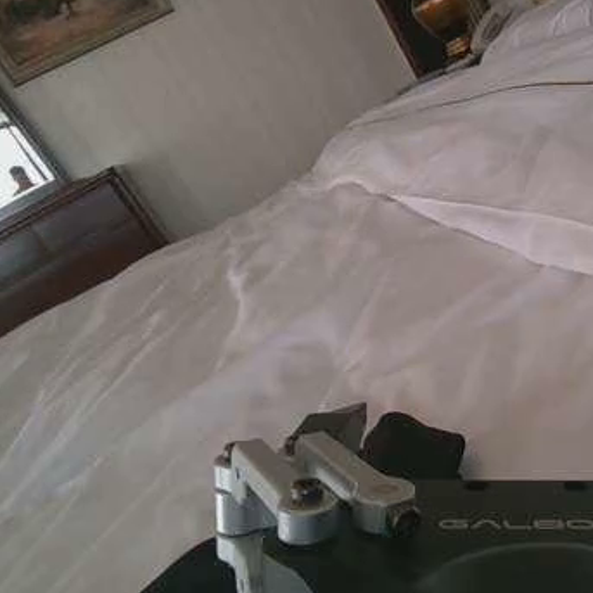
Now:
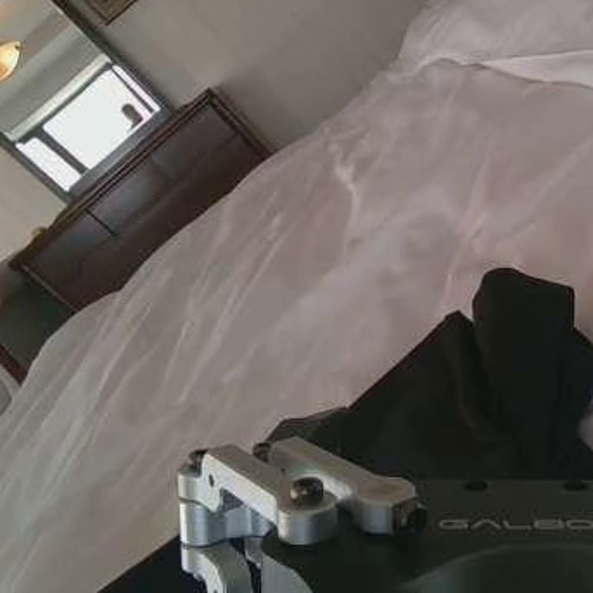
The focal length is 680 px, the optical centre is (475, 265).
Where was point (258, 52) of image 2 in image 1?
[172, 139]
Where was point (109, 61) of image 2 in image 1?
[8, 121]
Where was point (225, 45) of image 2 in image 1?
[139, 127]
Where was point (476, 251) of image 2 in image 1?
[350, 386]
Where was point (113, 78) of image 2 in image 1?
[8, 138]
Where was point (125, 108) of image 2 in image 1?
[14, 170]
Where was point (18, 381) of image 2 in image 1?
out of view
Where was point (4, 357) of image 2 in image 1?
out of view
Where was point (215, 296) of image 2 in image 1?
[70, 392]
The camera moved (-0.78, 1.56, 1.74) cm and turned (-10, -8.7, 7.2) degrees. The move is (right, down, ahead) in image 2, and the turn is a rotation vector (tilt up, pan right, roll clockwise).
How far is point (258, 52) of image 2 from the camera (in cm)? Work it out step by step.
Match in image 1: (172, 139)
Lens distortion: small
With the camera's turn undone = (172, 139) rotated by (10, 8.7, -7.2) degrees = (258, 55)
Shift in y = 55 - 52 = 3 px, too small to triangulate
Depth by eye ≈ 342.1 cm
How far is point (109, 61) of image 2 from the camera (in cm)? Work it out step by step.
Match in image 1: (8, 121)
Lens distortion: too large to triangulate
Depth by eye ≈ 321.2 cm
